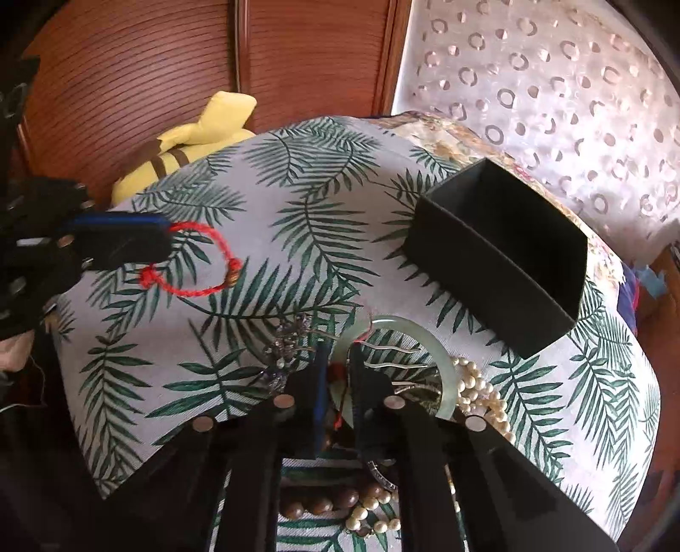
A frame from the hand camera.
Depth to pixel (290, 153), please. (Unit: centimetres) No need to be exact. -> 28cm
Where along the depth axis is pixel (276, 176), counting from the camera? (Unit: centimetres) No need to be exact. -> 25cm
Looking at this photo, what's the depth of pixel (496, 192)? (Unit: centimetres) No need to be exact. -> 21cm
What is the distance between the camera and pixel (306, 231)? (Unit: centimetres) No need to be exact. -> 20cm
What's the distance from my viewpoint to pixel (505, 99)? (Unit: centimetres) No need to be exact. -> 117cm
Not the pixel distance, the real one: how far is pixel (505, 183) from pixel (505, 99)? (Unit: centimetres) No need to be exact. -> 183cm
